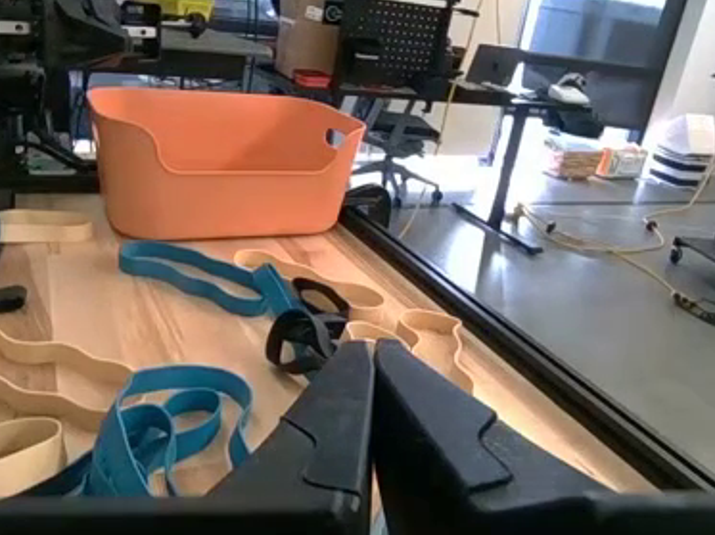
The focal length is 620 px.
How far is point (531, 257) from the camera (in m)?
3.306
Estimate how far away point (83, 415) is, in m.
0.347
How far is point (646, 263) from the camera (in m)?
3.386
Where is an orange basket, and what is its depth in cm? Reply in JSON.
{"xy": [236, 137], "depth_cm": 76.8}
